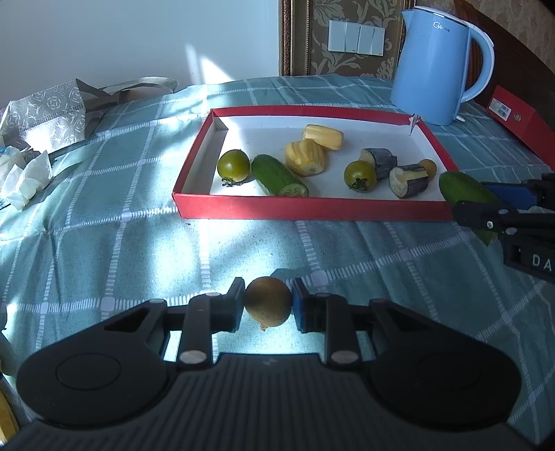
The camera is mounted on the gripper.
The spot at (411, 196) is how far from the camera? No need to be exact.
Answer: The depth is 25 cm.
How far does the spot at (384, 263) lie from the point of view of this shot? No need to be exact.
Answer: Close to 21 cm.
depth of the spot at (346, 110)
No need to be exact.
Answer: The camera is 34 cm from the spot at (346, 110).
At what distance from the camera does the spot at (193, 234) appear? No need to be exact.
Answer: 24 cm from the camera.
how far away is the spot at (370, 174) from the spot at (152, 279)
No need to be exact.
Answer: ~23 cm
